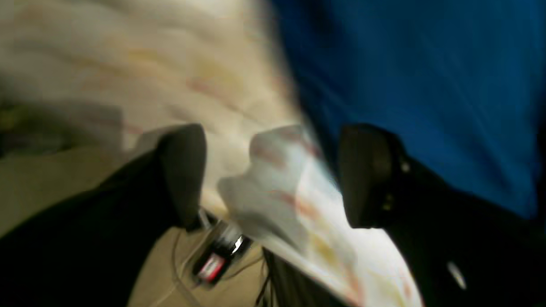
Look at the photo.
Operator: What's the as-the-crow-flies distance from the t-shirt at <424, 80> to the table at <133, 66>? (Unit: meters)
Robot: roughly 0.169 m
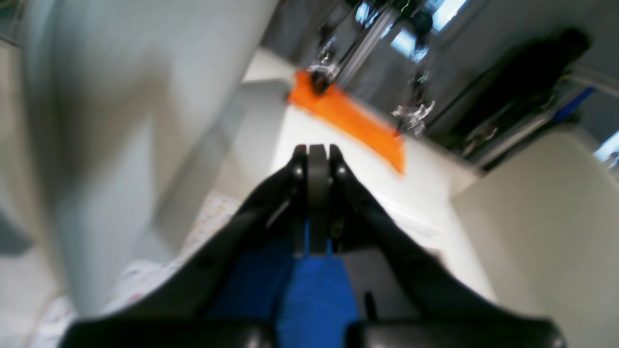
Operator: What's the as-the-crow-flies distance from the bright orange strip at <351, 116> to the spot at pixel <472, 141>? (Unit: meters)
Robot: roughly 1.023 m
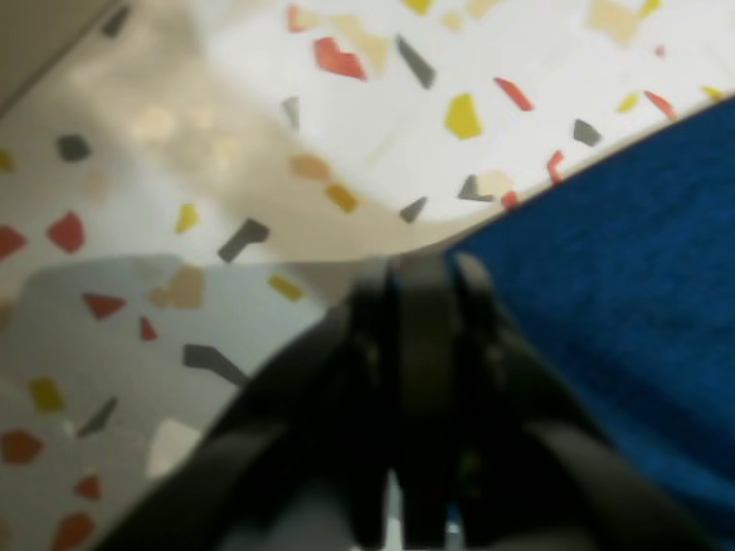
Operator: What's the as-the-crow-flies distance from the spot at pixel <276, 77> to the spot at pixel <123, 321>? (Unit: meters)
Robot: roughly 0.078 m
